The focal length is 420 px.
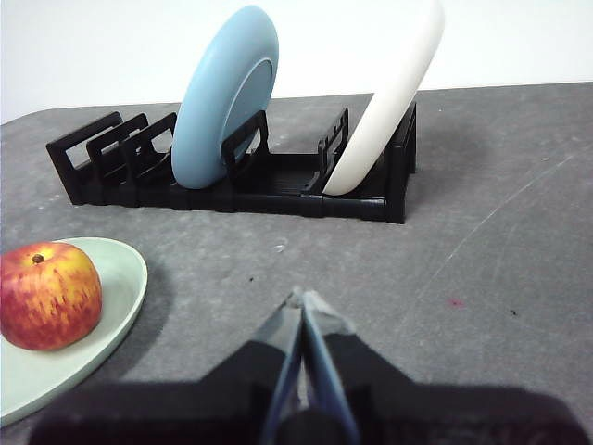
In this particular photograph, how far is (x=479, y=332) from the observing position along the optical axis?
271 mm

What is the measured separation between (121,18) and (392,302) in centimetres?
77.8

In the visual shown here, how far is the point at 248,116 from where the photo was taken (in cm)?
45.9

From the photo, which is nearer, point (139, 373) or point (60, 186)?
point (139, 373)

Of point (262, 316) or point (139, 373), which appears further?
point (262, 316)

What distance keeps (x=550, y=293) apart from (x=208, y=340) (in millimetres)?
240

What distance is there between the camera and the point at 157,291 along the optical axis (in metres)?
0.352

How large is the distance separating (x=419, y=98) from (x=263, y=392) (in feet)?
2.250

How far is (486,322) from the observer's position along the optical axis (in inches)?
10.89

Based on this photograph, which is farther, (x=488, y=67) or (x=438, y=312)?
(x=488, y=67)

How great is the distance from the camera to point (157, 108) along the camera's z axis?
846mm

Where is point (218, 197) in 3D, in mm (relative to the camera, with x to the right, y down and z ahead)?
(-91, -26, 442)

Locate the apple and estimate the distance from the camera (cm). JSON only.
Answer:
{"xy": [47, 295], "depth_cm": 27.3}

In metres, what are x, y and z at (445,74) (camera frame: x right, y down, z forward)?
(0.233, -0.242, 0.692)

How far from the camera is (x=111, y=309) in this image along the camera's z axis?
1.102 feet

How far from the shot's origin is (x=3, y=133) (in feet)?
2.729

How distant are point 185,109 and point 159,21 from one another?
543 mm

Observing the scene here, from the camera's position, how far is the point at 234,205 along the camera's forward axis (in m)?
0.444
